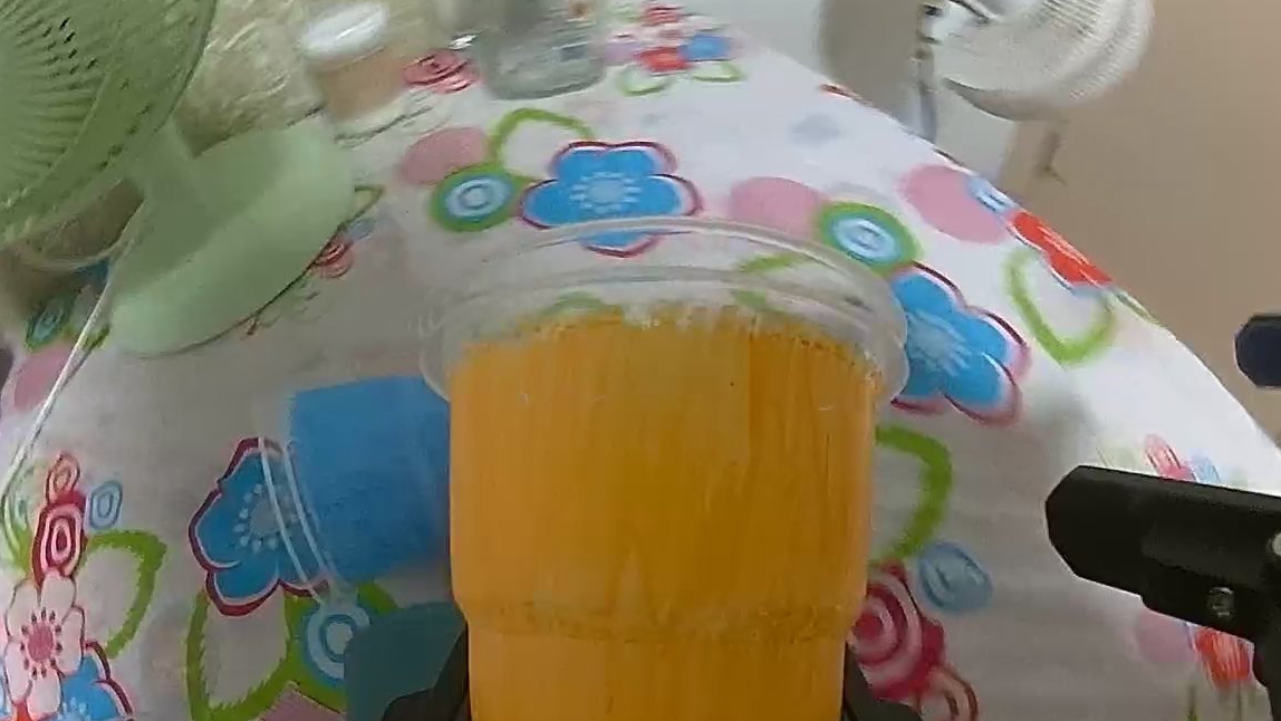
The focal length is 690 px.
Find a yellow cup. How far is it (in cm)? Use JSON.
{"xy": [662, 417], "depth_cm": 7.5}
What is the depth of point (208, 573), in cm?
23.9
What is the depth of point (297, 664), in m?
0.22
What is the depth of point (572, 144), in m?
0.35
